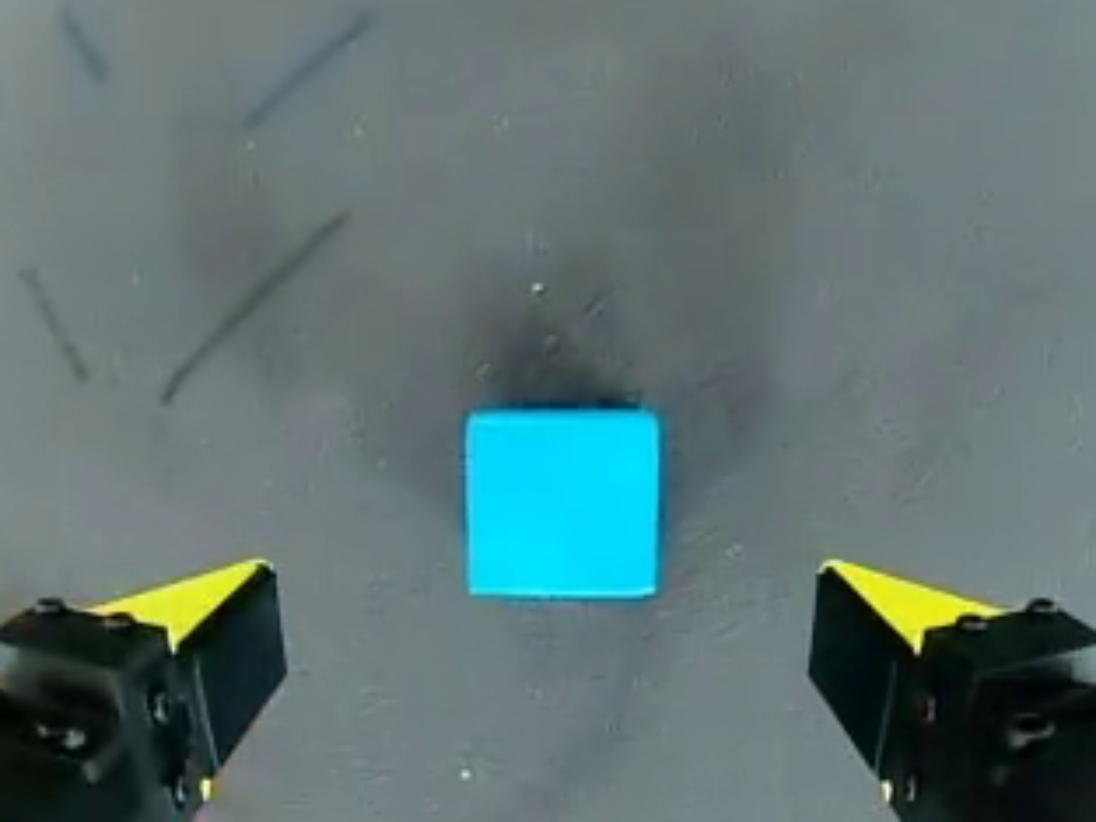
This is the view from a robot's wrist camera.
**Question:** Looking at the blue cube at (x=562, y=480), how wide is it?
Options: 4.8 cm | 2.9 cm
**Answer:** 2.9 cm

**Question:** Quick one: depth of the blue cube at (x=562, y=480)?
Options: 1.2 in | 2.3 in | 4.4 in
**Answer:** 4.4 in

